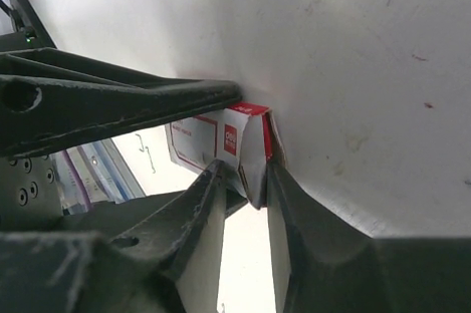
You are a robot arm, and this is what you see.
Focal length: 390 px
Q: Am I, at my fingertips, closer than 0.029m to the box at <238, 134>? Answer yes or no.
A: Yes
